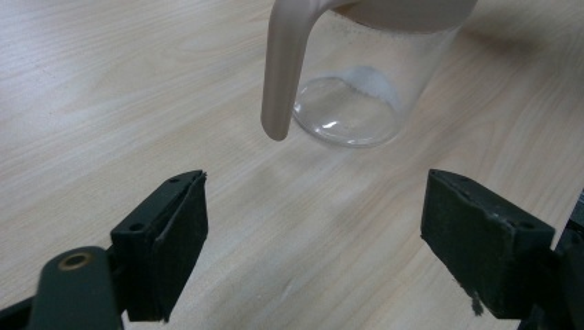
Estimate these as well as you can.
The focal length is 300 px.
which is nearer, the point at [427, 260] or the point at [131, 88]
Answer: The point at [427, 260]
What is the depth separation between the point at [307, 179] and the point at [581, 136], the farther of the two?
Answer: 4.4 cm
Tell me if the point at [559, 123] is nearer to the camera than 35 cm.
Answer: Yes
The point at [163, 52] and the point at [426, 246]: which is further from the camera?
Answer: The point at [163, 52]
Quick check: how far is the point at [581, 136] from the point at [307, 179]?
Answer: 20.1 cm
